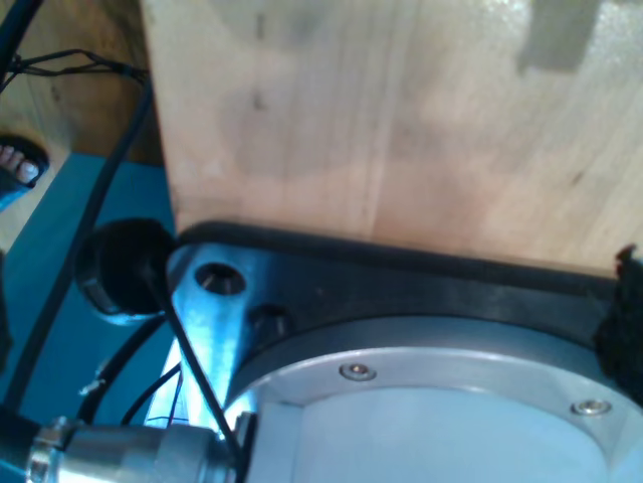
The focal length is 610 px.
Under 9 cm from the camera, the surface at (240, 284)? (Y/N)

N.

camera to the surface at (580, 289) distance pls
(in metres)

Depth: 0.131 m.

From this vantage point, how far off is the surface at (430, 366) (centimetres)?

That's 13.6 cm.

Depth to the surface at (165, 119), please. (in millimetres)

Depth: 115 mm.

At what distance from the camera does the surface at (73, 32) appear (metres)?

1.016 m, roughly.

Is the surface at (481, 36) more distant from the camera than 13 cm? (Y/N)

N.

